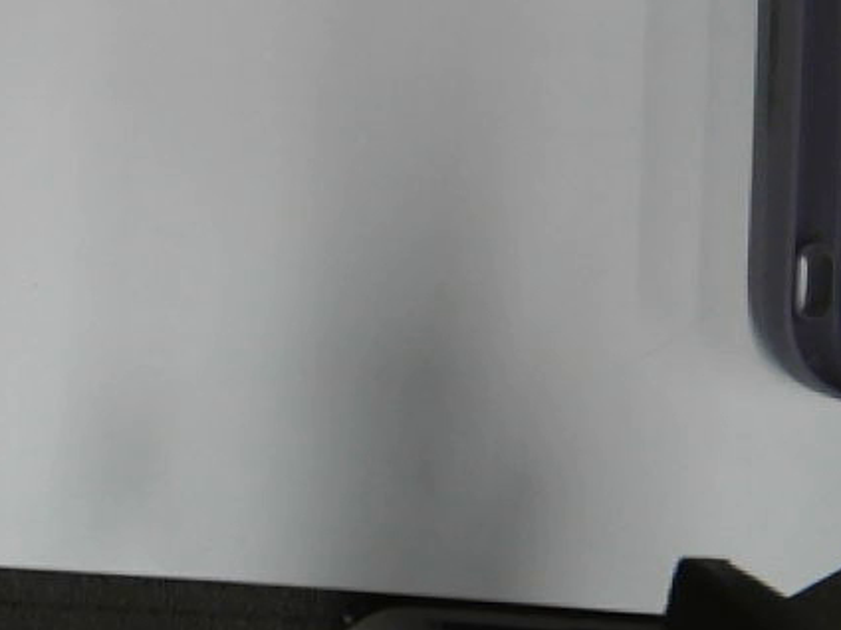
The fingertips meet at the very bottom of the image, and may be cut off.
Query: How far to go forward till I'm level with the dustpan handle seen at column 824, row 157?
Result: Around 14.9 centimetres forward.
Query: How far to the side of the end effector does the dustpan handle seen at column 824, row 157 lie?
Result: Probably 13.4 centimetres right.
